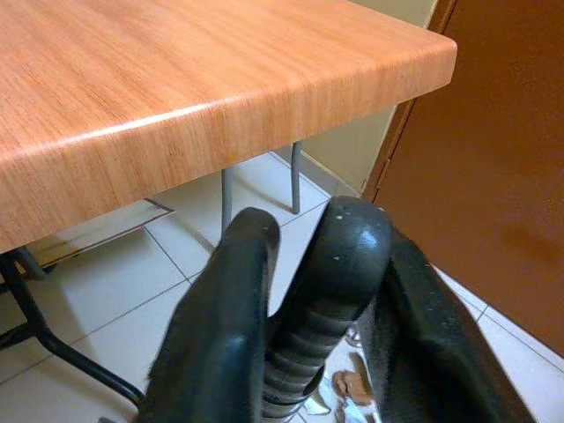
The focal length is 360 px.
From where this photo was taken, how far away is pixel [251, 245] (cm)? 7.5 centimetres
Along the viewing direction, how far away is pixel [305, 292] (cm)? 7.3 centimetres
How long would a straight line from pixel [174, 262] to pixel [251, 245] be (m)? 0.929 metres
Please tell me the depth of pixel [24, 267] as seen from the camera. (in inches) 22.3 inches
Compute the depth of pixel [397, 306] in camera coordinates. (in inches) 2.6 inches
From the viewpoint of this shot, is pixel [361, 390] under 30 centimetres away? no
